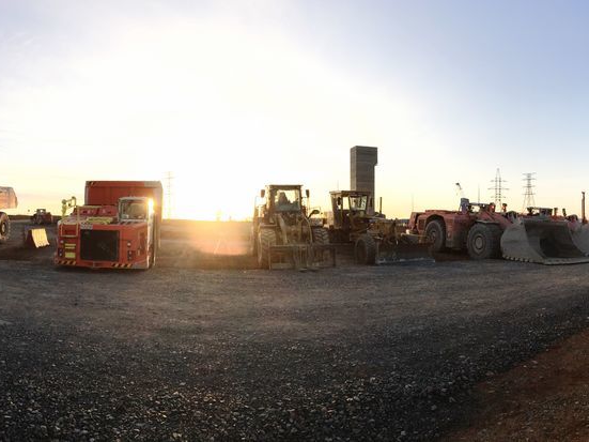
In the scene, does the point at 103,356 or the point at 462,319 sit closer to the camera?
the point at 103,356

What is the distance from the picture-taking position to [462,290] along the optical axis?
13040 millimetres

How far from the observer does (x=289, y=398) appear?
576 centimetres

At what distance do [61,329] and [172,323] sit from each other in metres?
1.64

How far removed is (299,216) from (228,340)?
10863 millimetres

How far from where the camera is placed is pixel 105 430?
15.6ft

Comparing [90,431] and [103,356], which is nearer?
[90,431]

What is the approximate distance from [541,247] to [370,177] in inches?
1353

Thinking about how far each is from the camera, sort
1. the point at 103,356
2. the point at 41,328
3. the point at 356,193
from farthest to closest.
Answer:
the point at 356,193 → the point at 41,328 → the point at 103,356

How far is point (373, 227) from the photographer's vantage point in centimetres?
2313

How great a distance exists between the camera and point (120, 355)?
6.77 meters

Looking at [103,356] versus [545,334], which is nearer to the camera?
[103,356]

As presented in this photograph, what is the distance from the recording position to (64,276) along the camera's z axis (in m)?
14.4

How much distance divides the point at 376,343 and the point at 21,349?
4.27 metres

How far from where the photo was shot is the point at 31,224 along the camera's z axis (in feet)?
138

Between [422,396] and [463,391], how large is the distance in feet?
1.42

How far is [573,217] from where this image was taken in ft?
78.8

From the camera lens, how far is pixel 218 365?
667cm

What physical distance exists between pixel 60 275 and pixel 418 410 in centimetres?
1124

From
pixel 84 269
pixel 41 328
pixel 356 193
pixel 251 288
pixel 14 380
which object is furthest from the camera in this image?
pixel 356 193

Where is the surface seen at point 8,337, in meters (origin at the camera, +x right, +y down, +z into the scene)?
(-3.60, 1.49, 7.21)

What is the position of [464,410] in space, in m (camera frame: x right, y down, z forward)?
(1.41, 1.64, 5.74)

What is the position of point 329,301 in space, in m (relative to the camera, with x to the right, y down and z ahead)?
(0.57, 1.46, 11.59)
